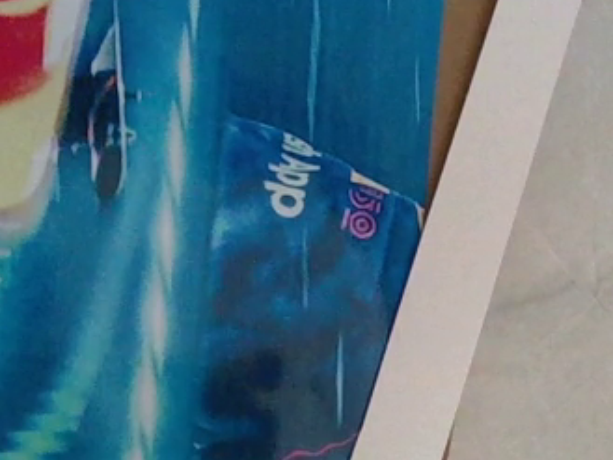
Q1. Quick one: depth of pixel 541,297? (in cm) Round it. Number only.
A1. 20

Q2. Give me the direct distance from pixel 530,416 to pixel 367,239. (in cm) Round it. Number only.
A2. 7

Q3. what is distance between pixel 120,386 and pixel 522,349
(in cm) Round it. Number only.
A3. 11

